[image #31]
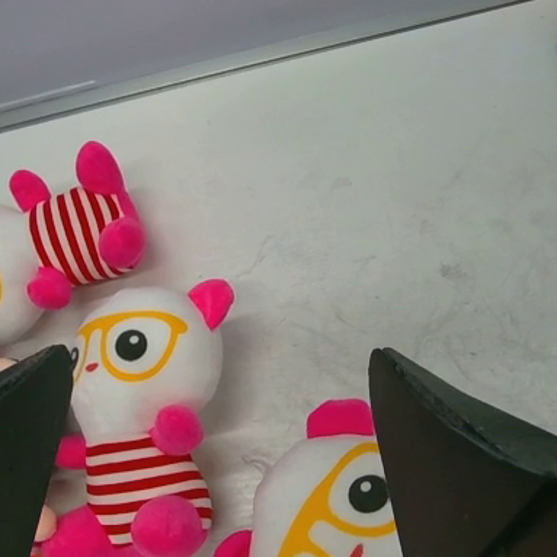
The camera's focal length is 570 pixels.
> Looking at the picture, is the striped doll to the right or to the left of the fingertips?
left
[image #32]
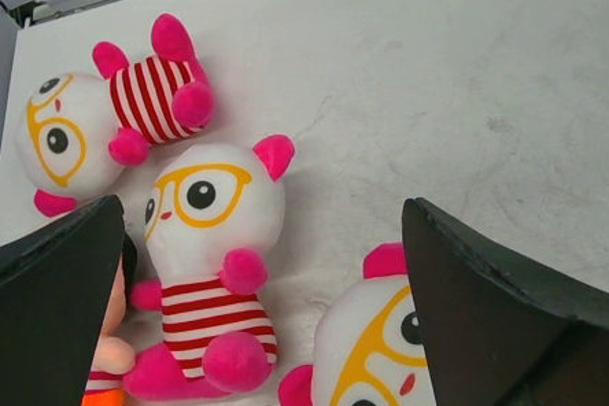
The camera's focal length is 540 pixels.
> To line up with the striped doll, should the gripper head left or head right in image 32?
left
